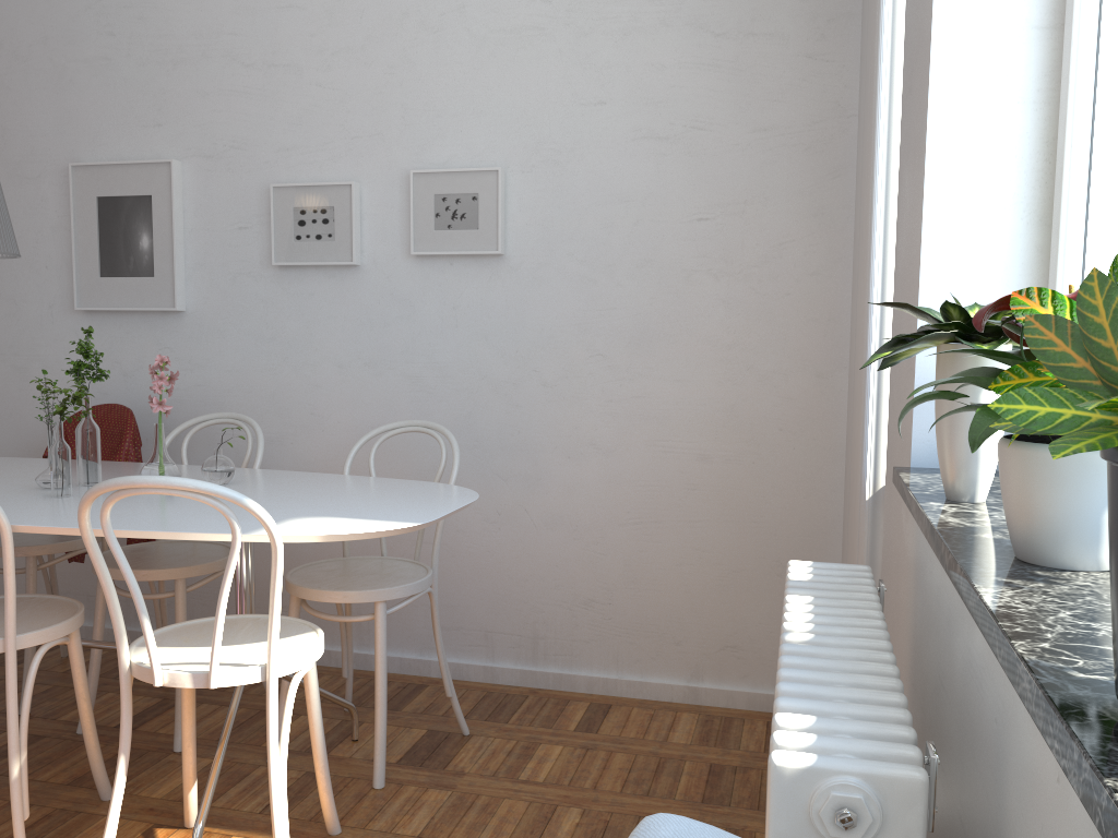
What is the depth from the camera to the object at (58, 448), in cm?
236.1
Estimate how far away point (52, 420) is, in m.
2.44
